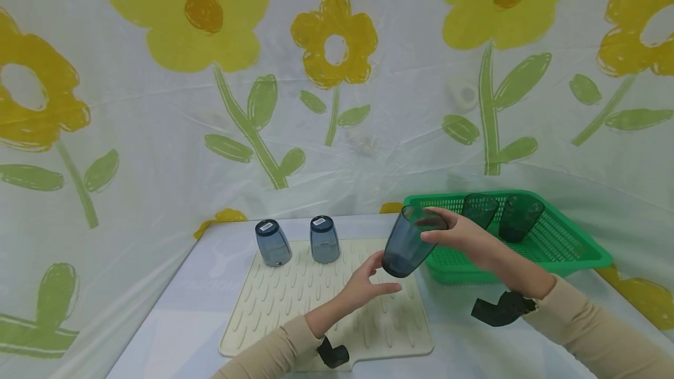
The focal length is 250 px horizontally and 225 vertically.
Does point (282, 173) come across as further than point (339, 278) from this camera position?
Yes

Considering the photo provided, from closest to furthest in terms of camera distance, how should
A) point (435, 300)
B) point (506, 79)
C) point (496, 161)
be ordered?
point (435, 300) → point (506, 79) → point (496, 161)

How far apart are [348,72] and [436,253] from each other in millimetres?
482

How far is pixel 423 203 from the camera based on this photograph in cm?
69.7

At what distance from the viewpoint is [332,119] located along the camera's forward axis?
24.54 inches

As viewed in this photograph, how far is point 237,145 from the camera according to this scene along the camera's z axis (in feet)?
2.114

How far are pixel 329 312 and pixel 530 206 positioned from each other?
0.554 m

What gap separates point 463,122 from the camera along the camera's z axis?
64.1cm

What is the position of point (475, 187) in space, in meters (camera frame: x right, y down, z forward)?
(0.403, -0.006, 0.728)

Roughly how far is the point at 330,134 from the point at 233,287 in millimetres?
476

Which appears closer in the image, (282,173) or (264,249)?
(264,249)

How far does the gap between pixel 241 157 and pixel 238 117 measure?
0.118 metres

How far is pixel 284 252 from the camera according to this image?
0.613 metres

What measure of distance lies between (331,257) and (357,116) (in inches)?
15.71

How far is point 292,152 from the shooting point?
26.44 inches

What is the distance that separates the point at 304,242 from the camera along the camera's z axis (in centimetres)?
69.0

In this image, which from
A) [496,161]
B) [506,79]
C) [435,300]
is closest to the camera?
[435,300]

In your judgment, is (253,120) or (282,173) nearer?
(253,120)

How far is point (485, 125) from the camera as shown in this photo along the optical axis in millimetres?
643

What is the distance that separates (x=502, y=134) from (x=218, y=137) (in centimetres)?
73.8

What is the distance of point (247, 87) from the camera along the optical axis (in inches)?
22.59

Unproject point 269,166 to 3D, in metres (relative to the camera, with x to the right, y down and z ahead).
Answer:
(-0.193, -0.068, 0.688)

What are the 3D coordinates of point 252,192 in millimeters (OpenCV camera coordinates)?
(-255, 14, 732)
